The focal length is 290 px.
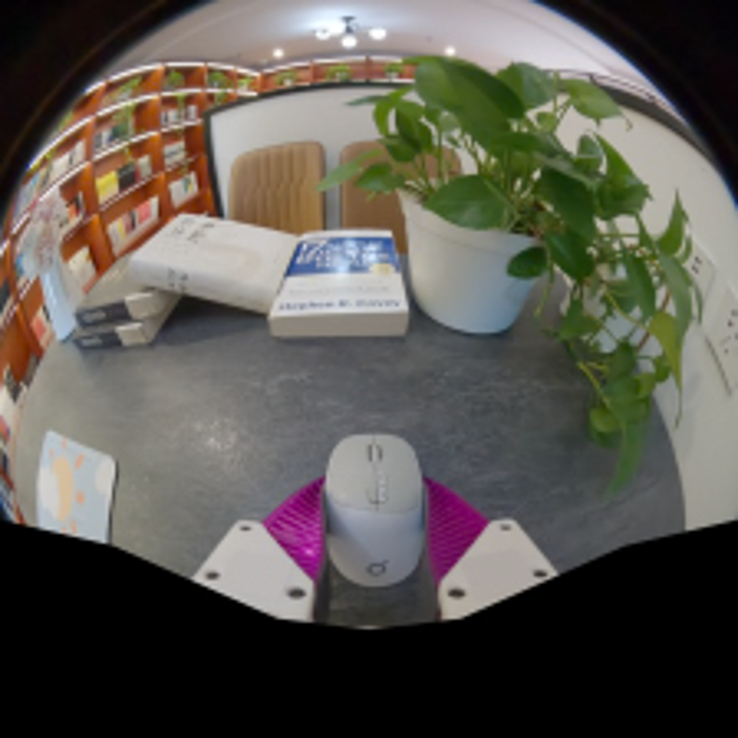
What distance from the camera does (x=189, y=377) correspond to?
0.259m

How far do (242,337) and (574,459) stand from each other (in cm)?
35.6

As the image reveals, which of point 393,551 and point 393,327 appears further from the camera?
point 393,327

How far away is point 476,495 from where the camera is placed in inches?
7.35

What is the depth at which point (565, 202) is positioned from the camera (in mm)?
118

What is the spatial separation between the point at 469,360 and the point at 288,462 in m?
0.191

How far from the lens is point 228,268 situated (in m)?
0.288

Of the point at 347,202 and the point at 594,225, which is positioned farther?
the point at 347,202

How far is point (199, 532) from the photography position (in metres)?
0.161

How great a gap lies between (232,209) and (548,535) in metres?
1.326

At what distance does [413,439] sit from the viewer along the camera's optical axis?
8.63 inches

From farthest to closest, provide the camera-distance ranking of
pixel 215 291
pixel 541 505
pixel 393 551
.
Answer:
pixel 215 291 > pixel 541 505 > pixel 393 551

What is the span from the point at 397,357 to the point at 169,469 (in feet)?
0.776

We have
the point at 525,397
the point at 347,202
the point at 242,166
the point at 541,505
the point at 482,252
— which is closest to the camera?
the point at 541,505

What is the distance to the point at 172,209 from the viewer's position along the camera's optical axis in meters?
1.717

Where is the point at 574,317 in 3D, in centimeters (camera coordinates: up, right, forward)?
(4.1, 16.9, 19.1)

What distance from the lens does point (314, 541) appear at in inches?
3.46

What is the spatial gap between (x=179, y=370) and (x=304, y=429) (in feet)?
0.546

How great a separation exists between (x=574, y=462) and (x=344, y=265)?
0.328 metres

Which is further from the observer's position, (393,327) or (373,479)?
(393,327)

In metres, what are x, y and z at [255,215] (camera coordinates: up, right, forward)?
(0.624, -0.469, 0.995)

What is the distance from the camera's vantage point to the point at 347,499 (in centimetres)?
11.6

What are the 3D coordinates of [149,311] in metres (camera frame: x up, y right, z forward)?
(0.071, -0.276, 0.277)
